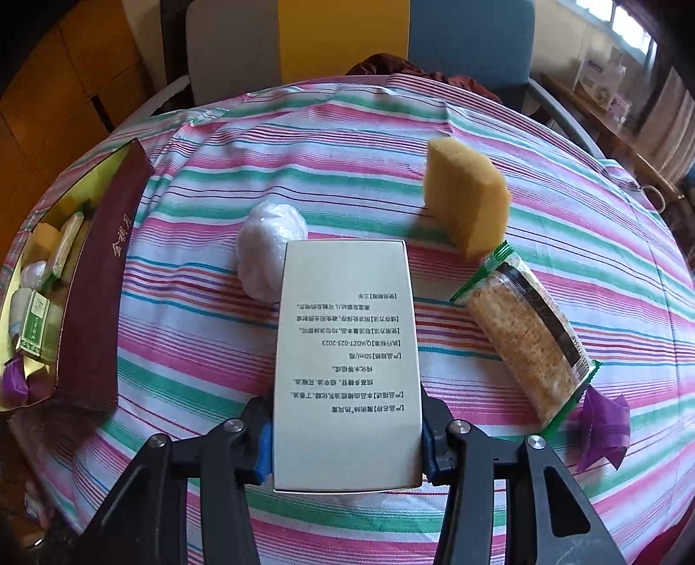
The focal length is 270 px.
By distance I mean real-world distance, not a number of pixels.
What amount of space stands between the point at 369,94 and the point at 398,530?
384mm

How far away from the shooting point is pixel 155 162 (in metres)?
0.236

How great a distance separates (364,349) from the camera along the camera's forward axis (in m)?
0.093

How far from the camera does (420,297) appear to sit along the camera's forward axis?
15.8 cm

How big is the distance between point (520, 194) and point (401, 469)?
0.249 meters

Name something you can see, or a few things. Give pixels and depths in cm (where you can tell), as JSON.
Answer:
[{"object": "upright white cardboard box", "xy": [348, 361], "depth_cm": 9.1}, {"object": "striped cloth", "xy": [565, 217], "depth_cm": 19.0}, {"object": "maroon tin wall", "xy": [104, 278]}]

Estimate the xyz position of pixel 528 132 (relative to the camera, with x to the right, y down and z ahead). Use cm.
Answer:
(25.6, -24.1, 25.1)

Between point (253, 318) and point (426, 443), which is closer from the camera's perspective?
point (426, 443)

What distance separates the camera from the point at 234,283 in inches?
6.38

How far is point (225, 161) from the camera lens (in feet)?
0.717

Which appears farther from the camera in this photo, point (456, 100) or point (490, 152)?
point (456, 100)

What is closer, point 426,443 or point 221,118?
point 426,443

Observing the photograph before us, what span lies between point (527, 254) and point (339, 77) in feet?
1.217

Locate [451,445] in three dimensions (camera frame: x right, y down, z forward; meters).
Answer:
(0.035, 0.046, 0.074)

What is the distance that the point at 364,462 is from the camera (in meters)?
0.078

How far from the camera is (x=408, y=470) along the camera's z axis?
7.6 cm

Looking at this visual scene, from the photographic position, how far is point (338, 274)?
0.106 m

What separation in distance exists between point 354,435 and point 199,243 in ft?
0.566
